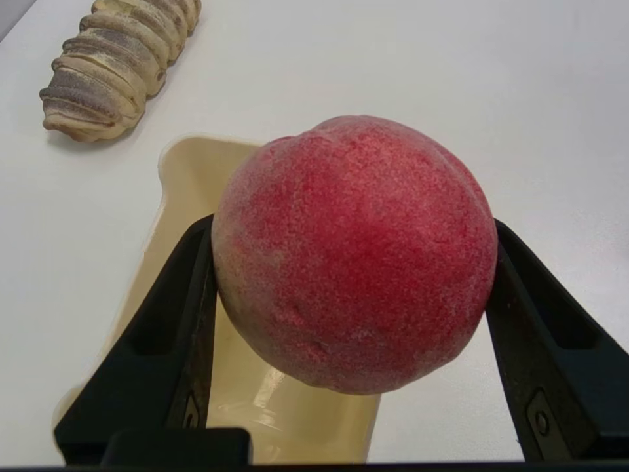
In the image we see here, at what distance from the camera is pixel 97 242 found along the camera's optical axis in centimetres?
28.6

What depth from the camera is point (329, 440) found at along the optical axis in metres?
0.23

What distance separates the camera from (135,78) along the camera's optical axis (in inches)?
11.57

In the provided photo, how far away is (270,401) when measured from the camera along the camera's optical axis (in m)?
0.24

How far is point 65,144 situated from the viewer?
1.031 feet

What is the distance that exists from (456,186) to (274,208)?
0.04 m

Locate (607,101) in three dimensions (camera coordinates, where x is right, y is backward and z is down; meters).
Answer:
(0.203, -0.292, -0.093)

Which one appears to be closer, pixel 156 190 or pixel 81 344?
pixel 81 344

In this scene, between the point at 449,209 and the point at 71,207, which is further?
the point at 71,207

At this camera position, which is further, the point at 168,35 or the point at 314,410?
the point at 168,35

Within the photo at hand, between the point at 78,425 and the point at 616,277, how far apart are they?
289 millimetres

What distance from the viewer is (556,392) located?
75mm

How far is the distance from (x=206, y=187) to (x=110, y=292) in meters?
0.14

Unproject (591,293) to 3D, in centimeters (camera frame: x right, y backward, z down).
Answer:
(16.6, -25.1, 3.4)

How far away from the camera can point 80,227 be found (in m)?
0.29

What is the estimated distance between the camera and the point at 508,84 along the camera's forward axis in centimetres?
30.2

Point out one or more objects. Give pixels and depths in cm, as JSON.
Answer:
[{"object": "ridged tan bread roll", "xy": [111, 65], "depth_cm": 28.4}, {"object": "white table", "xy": [548, 98], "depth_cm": 29.7}, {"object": "open cream-white box", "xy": [181, 170], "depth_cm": 16.8}, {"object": "white box", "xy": [181, 196], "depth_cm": 17.3}]
